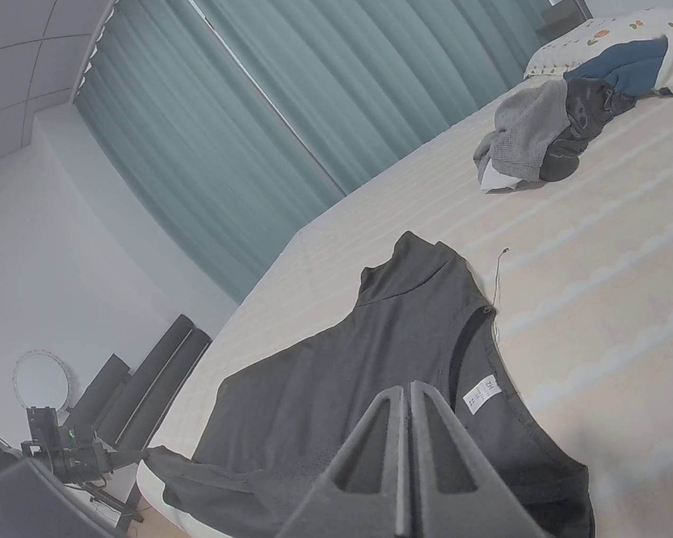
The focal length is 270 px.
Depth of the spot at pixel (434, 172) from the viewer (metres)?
0.716
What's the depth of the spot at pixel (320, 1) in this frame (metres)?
1.109
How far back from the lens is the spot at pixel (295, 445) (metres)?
0.302
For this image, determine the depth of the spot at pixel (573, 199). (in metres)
0.247
